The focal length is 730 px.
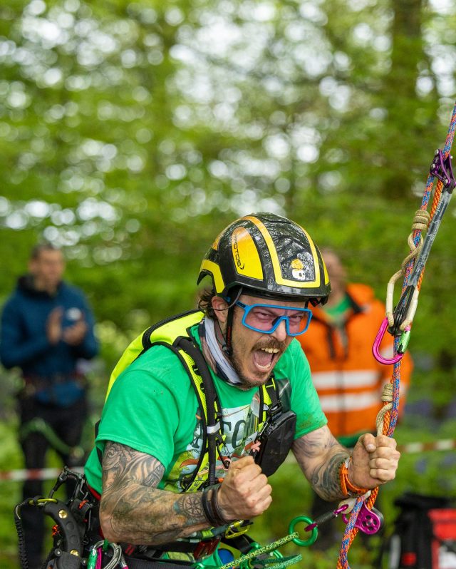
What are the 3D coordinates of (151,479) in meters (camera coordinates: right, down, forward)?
(-0.26, 0.66, 2.48)

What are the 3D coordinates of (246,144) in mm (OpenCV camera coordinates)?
(251, -1858, 9664)

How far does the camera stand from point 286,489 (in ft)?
27.6

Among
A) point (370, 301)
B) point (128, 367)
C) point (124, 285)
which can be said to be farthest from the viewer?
point (124, 285)

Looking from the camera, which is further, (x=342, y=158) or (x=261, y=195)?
(x=261, y=195)

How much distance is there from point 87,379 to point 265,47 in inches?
196

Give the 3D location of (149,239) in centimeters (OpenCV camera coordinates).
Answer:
(-90, -51, 834)

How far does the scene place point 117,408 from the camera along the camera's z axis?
100 inches

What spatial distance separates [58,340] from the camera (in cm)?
628

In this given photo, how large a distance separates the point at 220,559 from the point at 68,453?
3.65m

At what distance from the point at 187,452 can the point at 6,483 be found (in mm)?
6716

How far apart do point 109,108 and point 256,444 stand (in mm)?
7936

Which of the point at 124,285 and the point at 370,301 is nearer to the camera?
the point at 370,301

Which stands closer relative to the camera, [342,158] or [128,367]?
[128,367]

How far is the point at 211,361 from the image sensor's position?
2871 mm

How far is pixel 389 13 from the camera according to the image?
767cm

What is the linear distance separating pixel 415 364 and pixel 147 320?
11.8 feet

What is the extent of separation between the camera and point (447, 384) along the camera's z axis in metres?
8.67

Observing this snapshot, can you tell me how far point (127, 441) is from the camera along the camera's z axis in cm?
248

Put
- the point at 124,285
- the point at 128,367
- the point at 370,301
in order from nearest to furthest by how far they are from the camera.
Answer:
the point at 128,367 < the point at 370,301 < the point at 124,285

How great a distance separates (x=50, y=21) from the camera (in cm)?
882

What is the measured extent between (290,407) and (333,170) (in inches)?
167

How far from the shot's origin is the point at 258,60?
930 cm
